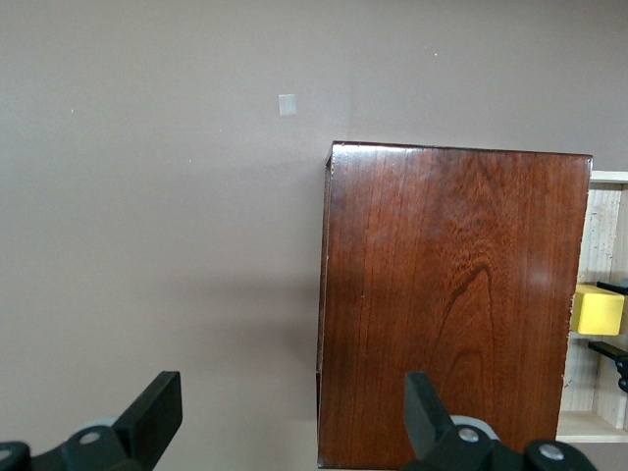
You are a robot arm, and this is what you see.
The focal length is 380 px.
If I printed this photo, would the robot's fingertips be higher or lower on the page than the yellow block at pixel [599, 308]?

lower

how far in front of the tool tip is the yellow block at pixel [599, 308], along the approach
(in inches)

10.4 inches

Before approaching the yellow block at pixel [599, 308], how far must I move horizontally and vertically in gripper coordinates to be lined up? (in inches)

right by 13.0 inches; down by 1.5 inches

